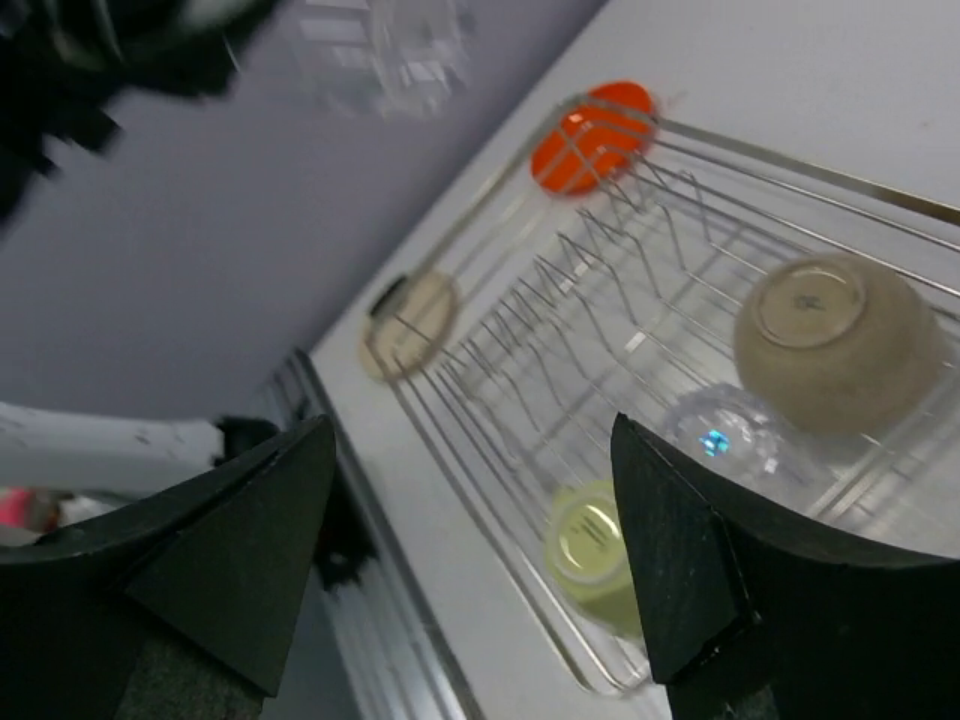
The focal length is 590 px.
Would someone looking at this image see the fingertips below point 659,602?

No.

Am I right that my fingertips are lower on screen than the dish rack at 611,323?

Yes.

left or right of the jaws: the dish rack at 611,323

Right.

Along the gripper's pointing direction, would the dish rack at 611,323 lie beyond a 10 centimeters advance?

Yes.

